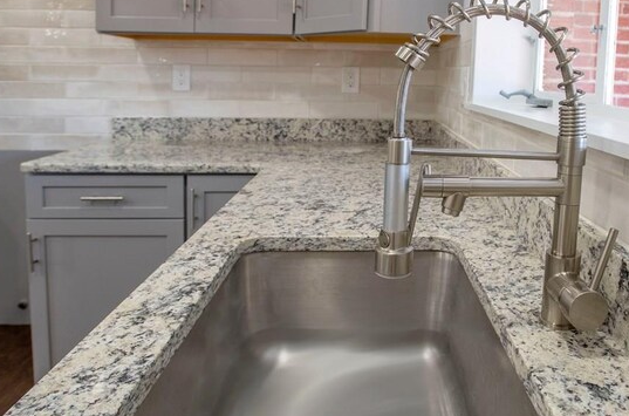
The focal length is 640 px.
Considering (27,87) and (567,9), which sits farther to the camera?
(27,87)

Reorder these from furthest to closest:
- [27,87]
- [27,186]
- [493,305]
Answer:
[27,87] → [27,186] → [493,305]

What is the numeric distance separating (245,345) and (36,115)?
2080 millimetres

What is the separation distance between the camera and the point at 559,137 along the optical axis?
2.41 feet

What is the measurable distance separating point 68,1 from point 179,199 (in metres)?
1.16

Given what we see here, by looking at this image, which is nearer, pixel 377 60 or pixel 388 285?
pixel 388 285

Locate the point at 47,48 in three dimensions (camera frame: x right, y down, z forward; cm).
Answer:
(-114, -68, 273)

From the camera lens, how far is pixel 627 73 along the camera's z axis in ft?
4.13

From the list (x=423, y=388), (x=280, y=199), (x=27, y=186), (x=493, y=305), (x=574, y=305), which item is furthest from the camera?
(x=27, y=186)

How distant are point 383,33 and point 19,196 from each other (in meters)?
1.74

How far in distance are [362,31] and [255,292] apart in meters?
1.28

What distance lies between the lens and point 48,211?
2147 mm

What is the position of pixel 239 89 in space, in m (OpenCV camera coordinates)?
(-0.33, -0.52, 2.79)

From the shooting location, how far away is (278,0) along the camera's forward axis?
238 cm

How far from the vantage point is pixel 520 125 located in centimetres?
128

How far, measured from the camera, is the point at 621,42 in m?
1.28

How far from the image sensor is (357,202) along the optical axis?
4.92 ft

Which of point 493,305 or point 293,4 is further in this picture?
point 293,4

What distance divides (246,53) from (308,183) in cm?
121

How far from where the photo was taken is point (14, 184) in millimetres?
2814

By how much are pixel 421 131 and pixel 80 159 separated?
1403 millimetres

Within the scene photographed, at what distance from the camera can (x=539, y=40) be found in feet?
5.89

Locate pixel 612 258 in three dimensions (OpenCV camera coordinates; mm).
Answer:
(347, 59, 742)
